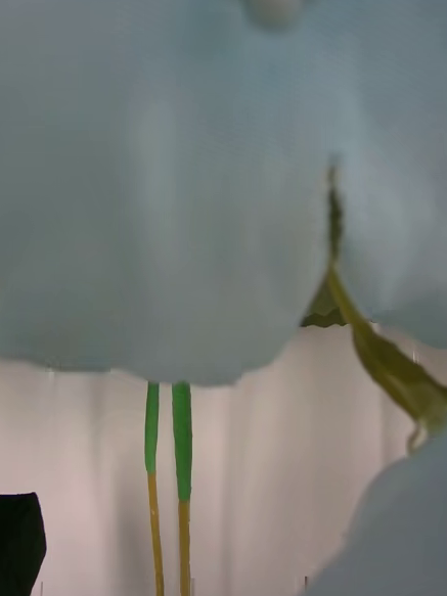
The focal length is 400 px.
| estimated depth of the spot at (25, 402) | 6.6 inches. |
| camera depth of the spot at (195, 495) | 6.6 inches. |
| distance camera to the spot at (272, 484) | 6.7 inches. |
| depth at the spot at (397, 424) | 7.1 inches. |
